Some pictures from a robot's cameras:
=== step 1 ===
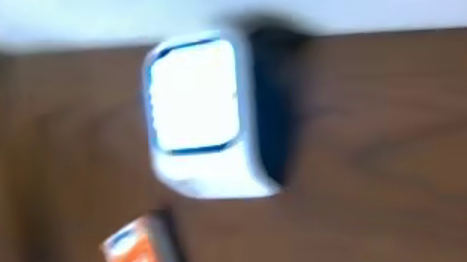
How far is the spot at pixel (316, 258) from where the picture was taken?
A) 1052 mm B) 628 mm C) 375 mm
C)
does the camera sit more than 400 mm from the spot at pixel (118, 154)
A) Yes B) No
A)
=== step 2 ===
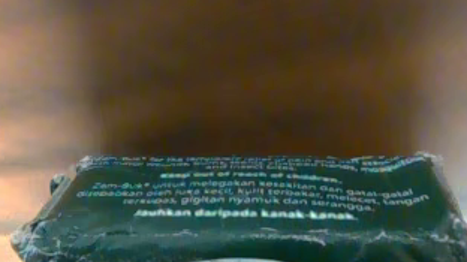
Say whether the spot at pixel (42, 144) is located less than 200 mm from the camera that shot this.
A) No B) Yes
B)
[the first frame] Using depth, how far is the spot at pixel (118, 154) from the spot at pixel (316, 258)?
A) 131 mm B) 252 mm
B)
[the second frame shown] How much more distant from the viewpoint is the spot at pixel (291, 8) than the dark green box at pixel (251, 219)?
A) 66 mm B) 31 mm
B)
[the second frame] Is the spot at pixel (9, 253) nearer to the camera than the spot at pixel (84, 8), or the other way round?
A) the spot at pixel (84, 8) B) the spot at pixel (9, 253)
A)
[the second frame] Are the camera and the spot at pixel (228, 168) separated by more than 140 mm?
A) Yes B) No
B)
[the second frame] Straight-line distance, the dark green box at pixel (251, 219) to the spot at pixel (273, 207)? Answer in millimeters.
4 mm
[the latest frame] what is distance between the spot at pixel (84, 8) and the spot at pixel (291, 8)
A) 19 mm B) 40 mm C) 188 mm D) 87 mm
B)
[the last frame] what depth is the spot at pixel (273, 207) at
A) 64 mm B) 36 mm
A)
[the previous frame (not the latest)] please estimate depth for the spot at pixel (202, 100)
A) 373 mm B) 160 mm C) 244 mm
A)
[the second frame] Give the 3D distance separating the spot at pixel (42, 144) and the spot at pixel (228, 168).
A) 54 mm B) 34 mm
A)
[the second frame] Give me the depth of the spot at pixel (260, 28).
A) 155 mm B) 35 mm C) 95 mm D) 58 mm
C)
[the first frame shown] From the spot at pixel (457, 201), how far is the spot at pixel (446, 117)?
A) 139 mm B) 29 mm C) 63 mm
C)
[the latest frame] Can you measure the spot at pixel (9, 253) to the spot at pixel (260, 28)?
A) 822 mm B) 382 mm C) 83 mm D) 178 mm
C)
